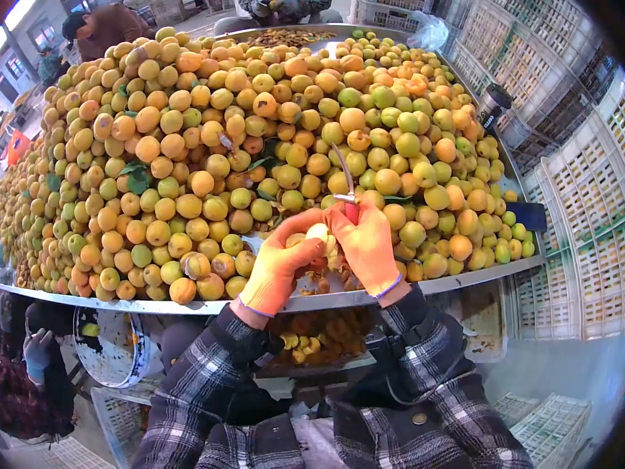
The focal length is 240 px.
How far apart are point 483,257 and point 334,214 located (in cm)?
38.1

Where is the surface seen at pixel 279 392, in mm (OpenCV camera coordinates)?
(-105, 529, 674)

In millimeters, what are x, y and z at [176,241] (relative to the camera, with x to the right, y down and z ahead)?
(-243, 11, 381)

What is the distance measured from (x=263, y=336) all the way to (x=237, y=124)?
367 millimetres

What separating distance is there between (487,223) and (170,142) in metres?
0.65

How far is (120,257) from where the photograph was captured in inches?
14.17

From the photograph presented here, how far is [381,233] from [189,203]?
13.19 inches

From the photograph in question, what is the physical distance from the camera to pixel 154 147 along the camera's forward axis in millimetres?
340

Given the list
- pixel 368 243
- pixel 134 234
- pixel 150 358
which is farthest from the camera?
pixel 150 358

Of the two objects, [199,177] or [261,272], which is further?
[199,177]

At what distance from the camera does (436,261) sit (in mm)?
413

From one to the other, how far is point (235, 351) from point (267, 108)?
416mm

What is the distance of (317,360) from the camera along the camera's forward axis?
54.4 centimetres

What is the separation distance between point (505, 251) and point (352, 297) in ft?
1.31

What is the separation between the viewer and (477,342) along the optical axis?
2.289 feet

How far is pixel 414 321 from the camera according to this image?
0.960ft

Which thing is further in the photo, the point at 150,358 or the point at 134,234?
the point at 150,358

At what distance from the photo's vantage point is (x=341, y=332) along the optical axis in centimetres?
55.6

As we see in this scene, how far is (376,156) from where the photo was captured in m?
0.43

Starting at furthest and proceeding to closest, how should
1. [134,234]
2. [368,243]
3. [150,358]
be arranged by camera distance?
[150,358] → [134,234] → [368,243]

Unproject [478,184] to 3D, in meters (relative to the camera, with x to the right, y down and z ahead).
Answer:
(0.400, -0.122, 0.467)

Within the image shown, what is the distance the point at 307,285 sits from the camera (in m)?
0.45
